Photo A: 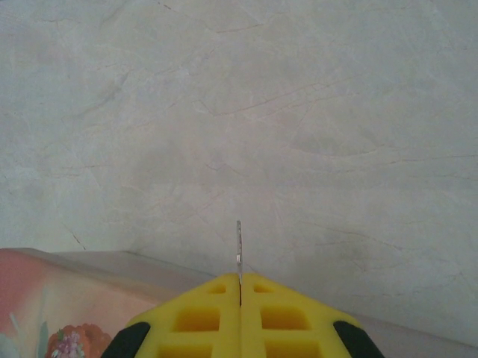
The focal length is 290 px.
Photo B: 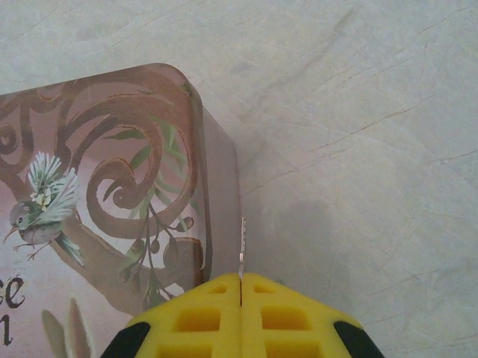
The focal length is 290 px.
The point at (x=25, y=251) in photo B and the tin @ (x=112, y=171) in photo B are 4.7cm apart.
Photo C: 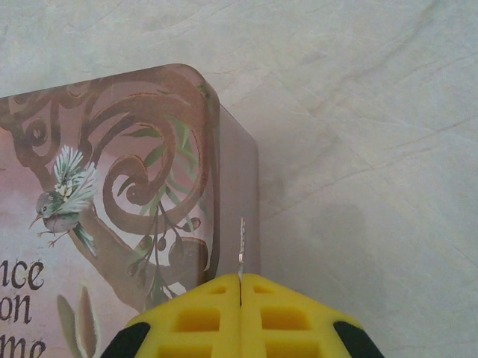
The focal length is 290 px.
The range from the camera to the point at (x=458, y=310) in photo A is 14.2cm.
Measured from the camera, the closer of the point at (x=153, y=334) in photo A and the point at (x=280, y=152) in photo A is the point at (x=153, y=334) in photo A.
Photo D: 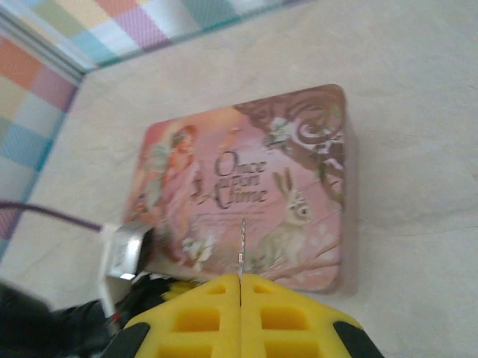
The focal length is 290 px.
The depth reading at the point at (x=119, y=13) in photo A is 26.4cm.
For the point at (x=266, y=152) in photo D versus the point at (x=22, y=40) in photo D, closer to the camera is the point at (x=266, y=152) in photo D.
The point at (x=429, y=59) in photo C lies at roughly 15.7cm from the camera.
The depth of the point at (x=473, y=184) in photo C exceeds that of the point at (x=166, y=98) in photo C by 3.0cm.
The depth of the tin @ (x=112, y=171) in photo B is 10.7cm.
